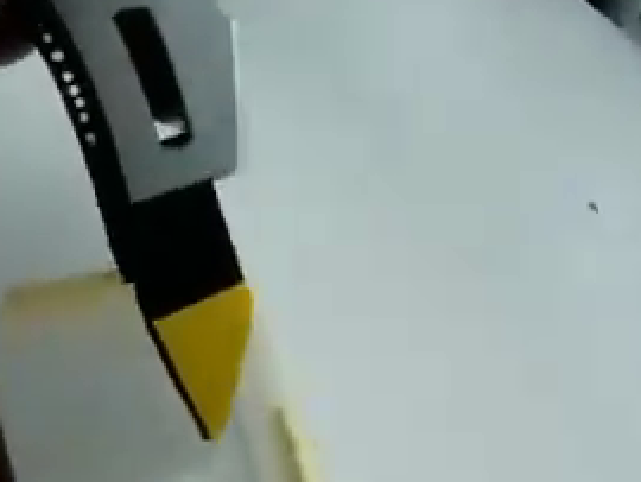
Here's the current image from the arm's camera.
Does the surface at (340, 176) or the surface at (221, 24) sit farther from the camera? the surface at (340, 176)
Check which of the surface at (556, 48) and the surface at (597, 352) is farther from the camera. the surface at (556, 48)
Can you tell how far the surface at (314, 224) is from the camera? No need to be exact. about 0.28 meters
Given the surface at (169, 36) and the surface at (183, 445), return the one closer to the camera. the surface at (169, 36)
